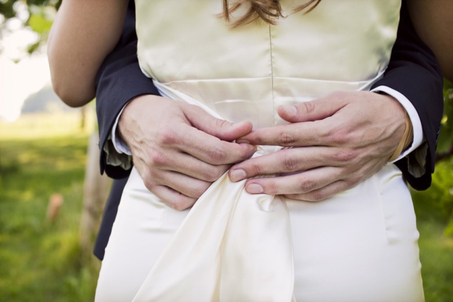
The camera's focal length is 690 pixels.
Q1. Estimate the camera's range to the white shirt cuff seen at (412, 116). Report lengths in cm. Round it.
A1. 68 centimeters

